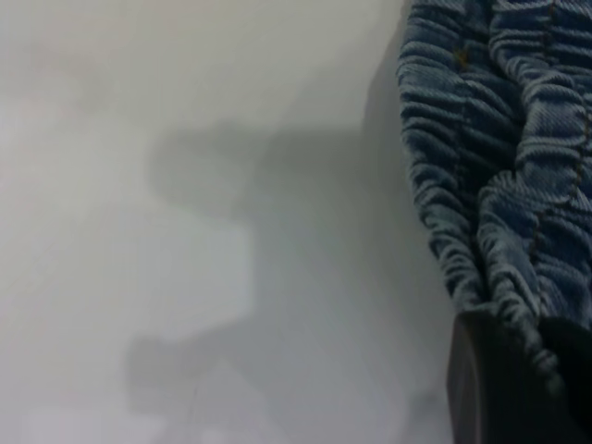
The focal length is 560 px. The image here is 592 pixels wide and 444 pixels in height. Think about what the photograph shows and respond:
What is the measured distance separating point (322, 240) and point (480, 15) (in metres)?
0.090

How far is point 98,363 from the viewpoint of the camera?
18.9cm

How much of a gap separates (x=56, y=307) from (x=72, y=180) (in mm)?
42

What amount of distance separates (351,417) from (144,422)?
2.70 inches

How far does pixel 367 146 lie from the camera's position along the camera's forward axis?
19.2cm

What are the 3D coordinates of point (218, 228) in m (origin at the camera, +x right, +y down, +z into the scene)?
(-0.028, 0.000, 0.190)

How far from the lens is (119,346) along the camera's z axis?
18.9 centimetres

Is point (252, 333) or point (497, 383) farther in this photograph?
point (252, 333)

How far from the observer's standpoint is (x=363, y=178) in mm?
192

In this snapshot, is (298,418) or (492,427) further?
(298,418)

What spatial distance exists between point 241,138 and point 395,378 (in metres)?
0.096

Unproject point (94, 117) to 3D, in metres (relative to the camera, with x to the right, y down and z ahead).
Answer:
(-0.068, -0.037, 0.188)

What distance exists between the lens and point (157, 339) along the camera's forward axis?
0.189 m

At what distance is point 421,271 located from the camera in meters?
0.193

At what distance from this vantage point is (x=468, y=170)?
0.570 feet

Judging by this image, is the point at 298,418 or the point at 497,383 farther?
the point at 298,418

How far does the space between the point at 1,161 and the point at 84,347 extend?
2.61 inches

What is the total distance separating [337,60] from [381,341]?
96 mm

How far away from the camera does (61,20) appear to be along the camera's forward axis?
0.187 metres

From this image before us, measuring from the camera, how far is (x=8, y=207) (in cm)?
18.7

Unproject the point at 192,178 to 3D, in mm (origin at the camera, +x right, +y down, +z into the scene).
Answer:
(-37, -17, 190)
